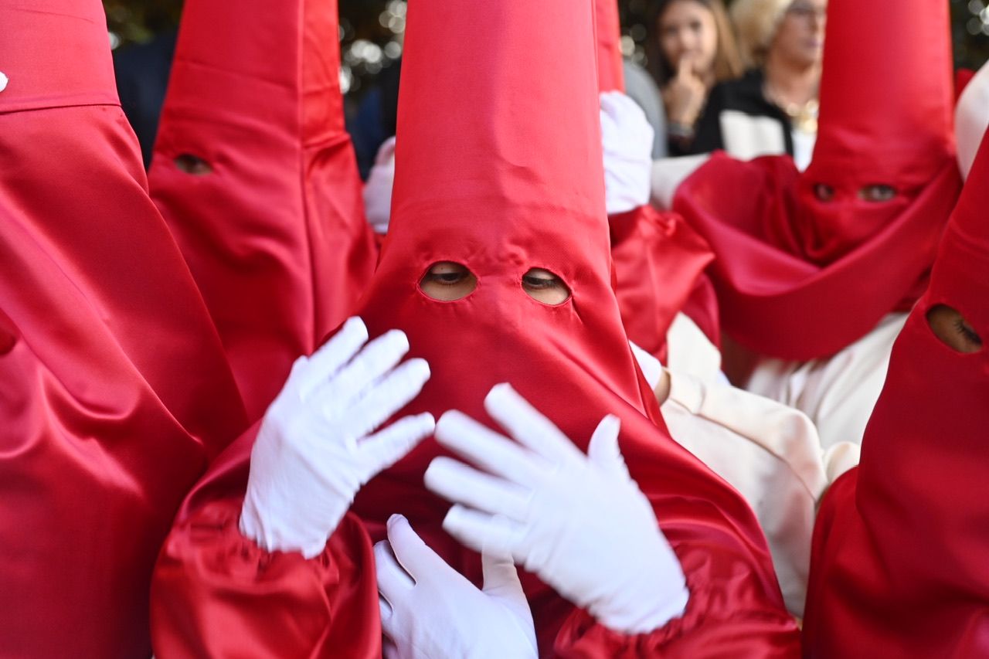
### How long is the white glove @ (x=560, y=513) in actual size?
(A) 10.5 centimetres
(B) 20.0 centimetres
(B)

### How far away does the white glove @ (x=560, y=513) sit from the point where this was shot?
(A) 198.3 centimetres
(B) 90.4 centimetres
(B)

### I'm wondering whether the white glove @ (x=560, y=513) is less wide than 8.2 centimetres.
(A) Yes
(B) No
(B)

